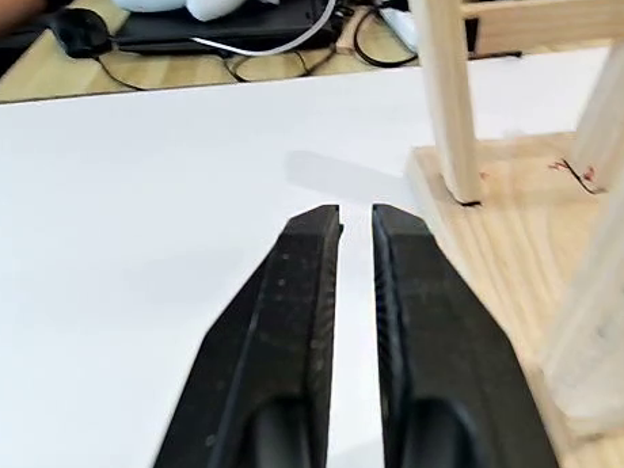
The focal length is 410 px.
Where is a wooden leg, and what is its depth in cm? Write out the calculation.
Position in the image: (433, 16)
Edges: (418, 38), (463, 29)
Span in the image = √((463 - 418)² + (38 - 29)²) = 46 px
True span ≈ 2.2 cm
Depth = focal length × true span / span in the image = 410 × 2.2 / 46 = 19.6 cm
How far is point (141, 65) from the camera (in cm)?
48.7
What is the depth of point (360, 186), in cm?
32.5
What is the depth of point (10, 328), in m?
0.246
